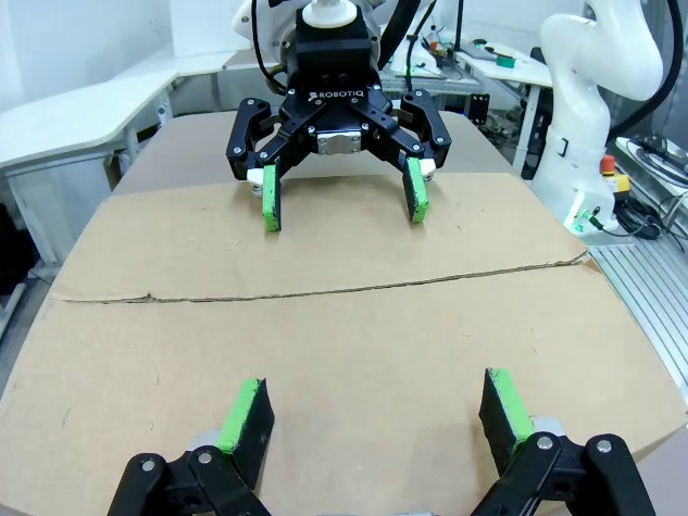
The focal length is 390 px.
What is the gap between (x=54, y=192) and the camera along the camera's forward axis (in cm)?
136.1

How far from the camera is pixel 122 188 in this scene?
0.491 m

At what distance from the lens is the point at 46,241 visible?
1528 millimetres

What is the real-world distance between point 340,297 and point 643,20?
0.572 metres

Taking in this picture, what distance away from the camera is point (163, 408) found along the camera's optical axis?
144 millimetres

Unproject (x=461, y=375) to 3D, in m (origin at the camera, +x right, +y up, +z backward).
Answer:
(0.051, -0.051, -0.160)

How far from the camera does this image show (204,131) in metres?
0.636

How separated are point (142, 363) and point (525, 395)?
17.2cm

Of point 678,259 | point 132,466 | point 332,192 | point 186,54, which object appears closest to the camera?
point 132,466

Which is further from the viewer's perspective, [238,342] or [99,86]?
[99,86]

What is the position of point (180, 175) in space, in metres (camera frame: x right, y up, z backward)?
(-0.229, 0.117, -0.515)

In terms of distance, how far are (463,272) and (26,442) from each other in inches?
9.95

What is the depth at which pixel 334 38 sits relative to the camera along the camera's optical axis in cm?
25.5

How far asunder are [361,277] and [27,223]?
195.9 centimetres

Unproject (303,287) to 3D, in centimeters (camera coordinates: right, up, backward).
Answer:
(-2.1, -1.5, -20.2)

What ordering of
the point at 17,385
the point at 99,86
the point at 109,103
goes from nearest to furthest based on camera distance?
the point at 17,385 < the point at 109,103 < the point at 99,86

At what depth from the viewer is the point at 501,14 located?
2517mm

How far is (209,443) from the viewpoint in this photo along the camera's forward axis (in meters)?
0.096

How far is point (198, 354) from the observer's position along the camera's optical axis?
16.7cm

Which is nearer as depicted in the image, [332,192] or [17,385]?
[17,385]

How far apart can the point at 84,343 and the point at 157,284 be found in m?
0.053

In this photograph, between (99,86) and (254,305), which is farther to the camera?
(99,86)

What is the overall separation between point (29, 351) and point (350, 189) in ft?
0.809
